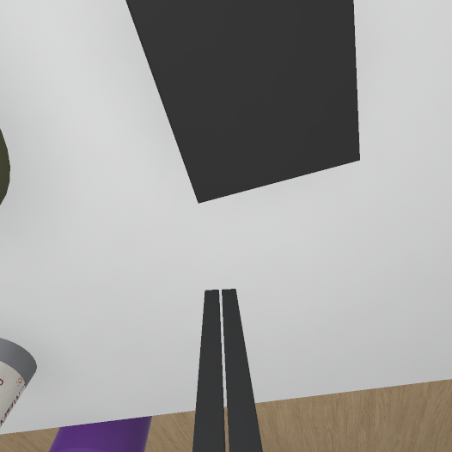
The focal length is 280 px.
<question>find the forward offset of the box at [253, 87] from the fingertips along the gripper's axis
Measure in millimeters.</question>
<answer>11 millimeters more.</answer>
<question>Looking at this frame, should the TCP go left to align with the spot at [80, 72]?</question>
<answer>yes</answer>
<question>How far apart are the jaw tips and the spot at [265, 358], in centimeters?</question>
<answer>About 12.3 centimeters from the spot at [265, 358].</answer>
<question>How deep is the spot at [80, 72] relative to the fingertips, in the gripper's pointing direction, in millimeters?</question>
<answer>Around 61 millimeters forward.</answer>
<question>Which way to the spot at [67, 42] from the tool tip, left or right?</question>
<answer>Left!</answer>
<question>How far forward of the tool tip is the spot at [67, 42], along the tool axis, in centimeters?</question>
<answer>Approx. 6.1 centimeters.</answer>
